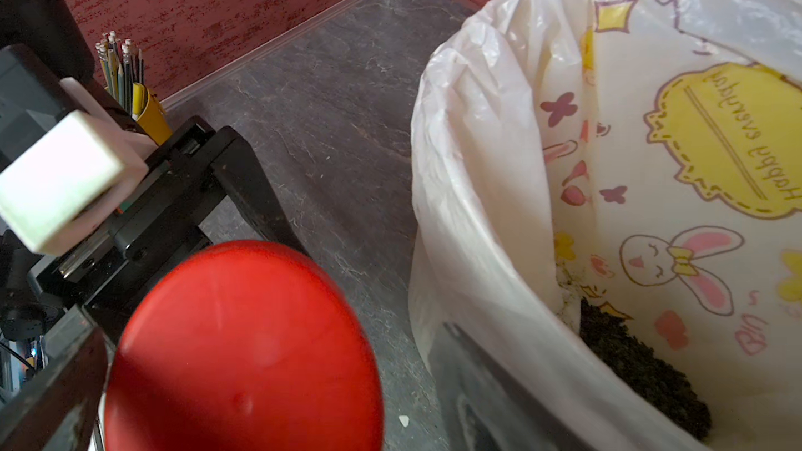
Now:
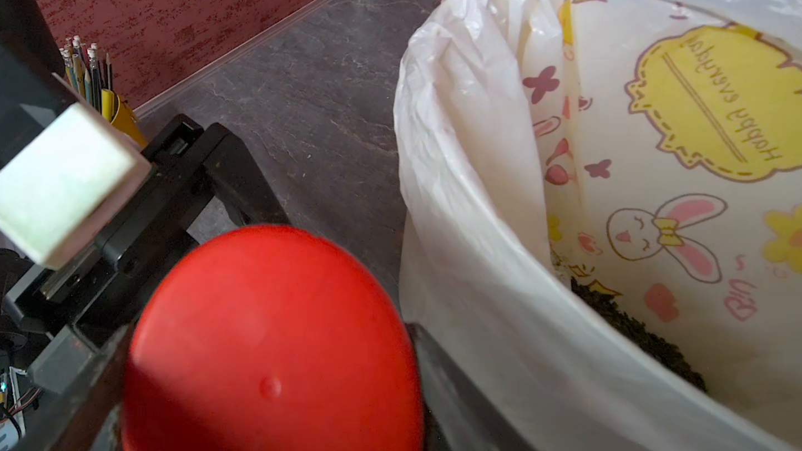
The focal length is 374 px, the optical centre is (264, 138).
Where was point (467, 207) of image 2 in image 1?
[468, 229]
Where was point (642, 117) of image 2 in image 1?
[660, 147]
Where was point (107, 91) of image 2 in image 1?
[138, 84]
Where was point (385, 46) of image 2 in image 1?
[410, 51]
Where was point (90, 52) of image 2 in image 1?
[124, 48]
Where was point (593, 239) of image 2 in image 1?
[606, 262]
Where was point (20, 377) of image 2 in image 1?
[42, 346]
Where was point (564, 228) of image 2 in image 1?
[577, 248]
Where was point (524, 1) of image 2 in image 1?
[546, 28]
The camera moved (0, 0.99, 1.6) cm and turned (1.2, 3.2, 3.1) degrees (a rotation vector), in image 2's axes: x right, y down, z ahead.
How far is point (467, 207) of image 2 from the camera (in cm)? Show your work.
In image 1: (468, 229)
Lens distortion: small
Without the rotation = (468, 229) rotated by (-1.2, -3.2, -3.1) degrees = (447, 224)
Parallax in x = 447 - 467 = -20 px
Pixels from centre = 447 - 264 = 183 px
Depth = (focal length × move right - pixels from centre × move ahead) / parallax = (374 × 0 - 183 × 1.6) / (-20) = (0 - 292.8) / (-20) = -292.8 / (-20) = 14.6 cm
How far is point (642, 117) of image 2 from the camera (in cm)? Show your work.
In image 1: (660, 147)
Lens distortion: small
Without the rotation = (660, 147) rotated by (-1.2, -3.2, -3.1) degrees = (618, 134)
Parallax in x = 618 - 642 = -24 px
Pixels from centre = 618 - 264 = 354 px
Depth = (focal length × move right - pixels from centre × move ahead) / parallax = (374 × 0 - 354 × 1.6) / (-24) = (0 - 566.4) / (-24) = -566.4 / (-24) = 23.6 cm
